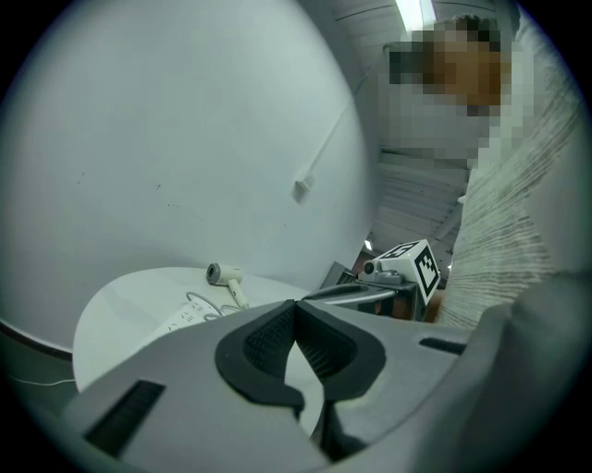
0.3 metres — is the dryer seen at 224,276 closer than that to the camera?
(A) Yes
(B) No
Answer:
B
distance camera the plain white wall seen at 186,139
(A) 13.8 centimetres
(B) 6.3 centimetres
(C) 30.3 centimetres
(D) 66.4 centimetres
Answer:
C
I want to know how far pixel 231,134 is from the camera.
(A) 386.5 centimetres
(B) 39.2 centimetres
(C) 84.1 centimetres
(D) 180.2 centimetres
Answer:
B
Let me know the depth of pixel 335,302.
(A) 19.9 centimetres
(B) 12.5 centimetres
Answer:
B
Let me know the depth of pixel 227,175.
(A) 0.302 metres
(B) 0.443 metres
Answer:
B
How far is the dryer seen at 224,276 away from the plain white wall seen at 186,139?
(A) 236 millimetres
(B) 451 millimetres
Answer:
B
